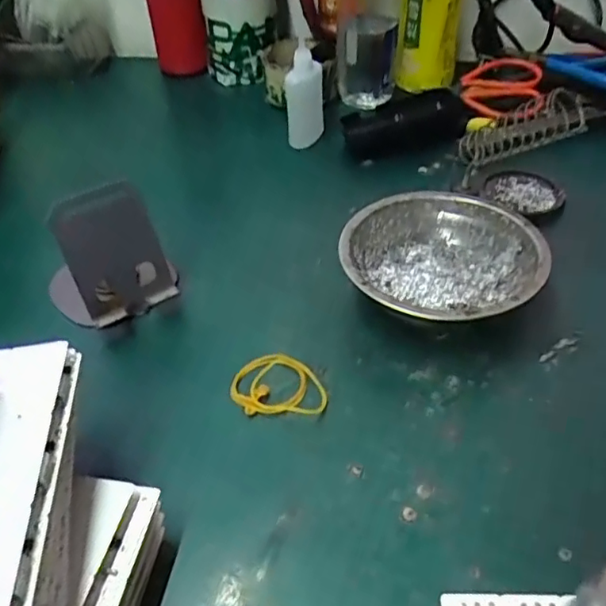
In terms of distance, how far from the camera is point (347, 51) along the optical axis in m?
0.58

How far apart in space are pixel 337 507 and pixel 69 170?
520mm

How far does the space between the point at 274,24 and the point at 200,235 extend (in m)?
0.24

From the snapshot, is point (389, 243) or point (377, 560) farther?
point (389, 243)

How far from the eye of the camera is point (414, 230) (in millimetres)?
415

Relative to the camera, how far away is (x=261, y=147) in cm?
59.3

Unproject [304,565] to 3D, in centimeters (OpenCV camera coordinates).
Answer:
(0.1, 12.0, 26.6)

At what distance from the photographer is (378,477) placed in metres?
0.30

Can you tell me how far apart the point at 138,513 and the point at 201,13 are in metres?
0.53

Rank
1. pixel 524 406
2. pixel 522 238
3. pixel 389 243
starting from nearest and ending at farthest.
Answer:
1. pixel 524 406
2. pixel 522 238
3. pixel 389 243

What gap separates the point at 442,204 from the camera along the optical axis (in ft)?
1.34

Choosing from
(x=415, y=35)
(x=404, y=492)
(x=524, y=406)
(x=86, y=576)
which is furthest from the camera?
(x=415, y=35)

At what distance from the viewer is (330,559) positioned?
0.879 feet

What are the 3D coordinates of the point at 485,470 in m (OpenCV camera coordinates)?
(0.094, 0.086, 0.298)

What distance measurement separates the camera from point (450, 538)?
0.27m

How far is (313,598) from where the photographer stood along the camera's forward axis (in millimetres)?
256

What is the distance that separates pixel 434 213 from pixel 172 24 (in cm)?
39.7

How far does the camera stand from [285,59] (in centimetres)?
58.5

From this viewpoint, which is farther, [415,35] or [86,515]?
[415,35]

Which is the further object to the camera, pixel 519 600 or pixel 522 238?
pixel 522 238

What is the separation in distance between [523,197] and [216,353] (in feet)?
0.87

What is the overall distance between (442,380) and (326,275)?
0.356ft

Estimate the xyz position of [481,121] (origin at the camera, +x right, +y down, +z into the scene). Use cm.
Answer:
(15.6, -15.8, 50.4)
